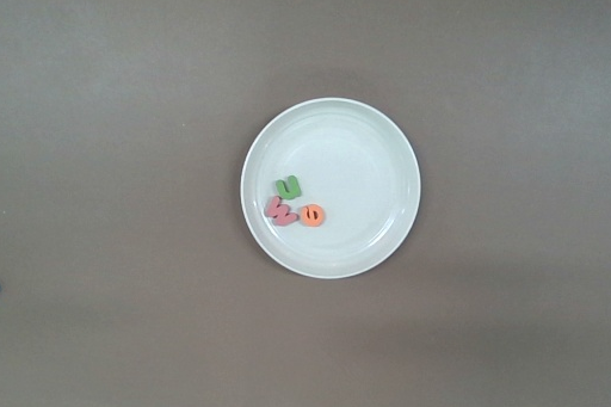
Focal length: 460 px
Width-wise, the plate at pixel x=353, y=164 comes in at 19.8 cm.
